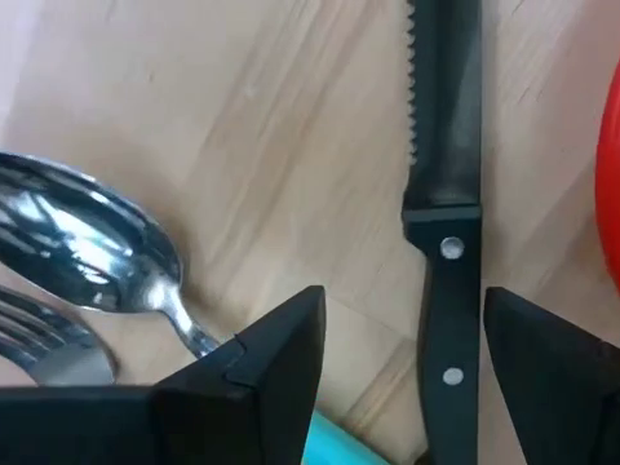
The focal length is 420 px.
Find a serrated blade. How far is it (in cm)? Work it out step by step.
Location: (442, 103)
Opposite edges: (413, 104), (481, 106)
Size in the image = sqrt((481 - 413)^2 + (106 - 104)^2) = 68 px
True size ≈ 1.6 cm
Depth = focal length * true size / size in the image = 420 * 1.6 / 68 = 9.9 cm
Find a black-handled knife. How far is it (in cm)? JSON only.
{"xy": [451, 324], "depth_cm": 11.5}
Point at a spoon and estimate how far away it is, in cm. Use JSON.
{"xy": [75, 252], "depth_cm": 10.4}
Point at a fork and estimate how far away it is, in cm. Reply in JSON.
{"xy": [9, 339], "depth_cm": 12.0}
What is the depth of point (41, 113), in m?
0.10
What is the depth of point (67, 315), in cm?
11.9
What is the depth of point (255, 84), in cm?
10.1
